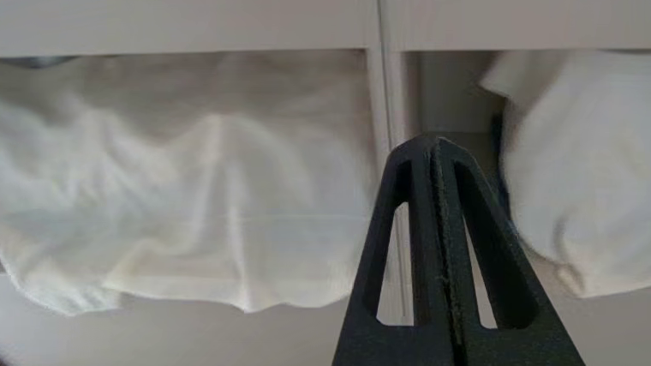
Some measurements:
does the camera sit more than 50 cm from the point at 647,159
Yes.
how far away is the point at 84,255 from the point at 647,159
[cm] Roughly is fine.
That's roughly 83 cm.
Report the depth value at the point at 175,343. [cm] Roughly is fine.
The depth is 102 cm.
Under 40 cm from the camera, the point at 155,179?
No.
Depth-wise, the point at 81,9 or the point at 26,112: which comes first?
The point at 81,9 is closest.
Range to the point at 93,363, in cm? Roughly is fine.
That's 112 cm.
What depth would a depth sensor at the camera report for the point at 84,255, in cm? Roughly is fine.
92 cm.
